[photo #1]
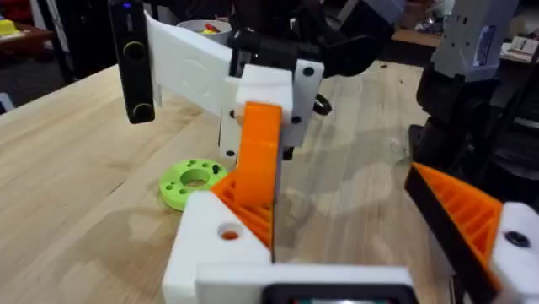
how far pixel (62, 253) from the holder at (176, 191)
The distance is about 13.2 centimetres.
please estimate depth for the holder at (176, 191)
The camera is 37.8 centimetres from the holder at (176, 191).
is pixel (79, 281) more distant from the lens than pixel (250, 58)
yes
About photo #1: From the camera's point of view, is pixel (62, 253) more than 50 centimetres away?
no
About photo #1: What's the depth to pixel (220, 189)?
It's 15.2 centimetres away.
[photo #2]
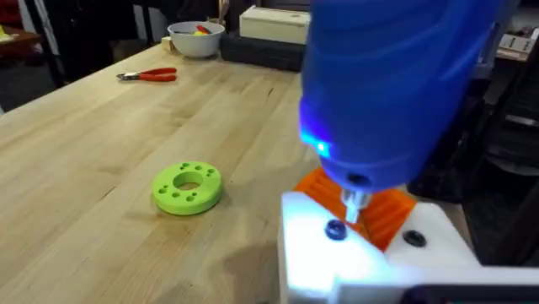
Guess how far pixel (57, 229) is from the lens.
That's 34.9 centimetres.
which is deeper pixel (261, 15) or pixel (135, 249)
Pixel (261, 15) is the more distant one.
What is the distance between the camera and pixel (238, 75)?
It's about 76.1 centimetres away.
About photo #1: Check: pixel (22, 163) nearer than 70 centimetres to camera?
yes
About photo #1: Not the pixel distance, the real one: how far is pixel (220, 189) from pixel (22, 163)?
It comes to 43.4 centimetres.
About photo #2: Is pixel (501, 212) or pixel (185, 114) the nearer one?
Pixel (185, 114) is closer.
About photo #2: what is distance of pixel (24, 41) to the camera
Pixel (24, 41) sits about 129.6 centimetres away.
